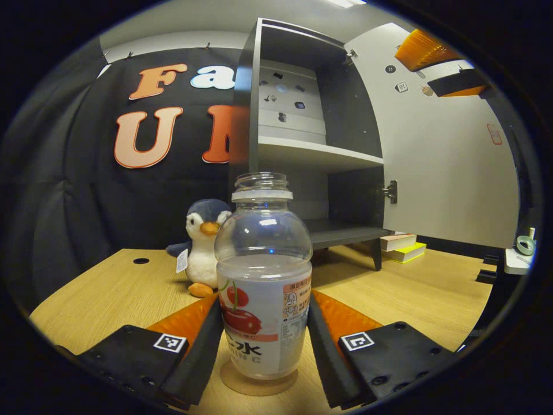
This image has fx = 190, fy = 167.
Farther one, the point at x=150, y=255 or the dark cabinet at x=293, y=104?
The dark cabinet at x=293, y=104.

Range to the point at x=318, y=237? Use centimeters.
37.8 centimeters.

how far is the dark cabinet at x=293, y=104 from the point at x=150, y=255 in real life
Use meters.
0.848 meters.

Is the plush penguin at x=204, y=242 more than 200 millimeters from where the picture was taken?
Yes.

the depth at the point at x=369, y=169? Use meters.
0.462 meters.

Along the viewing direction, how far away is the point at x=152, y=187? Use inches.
23.4 inches.

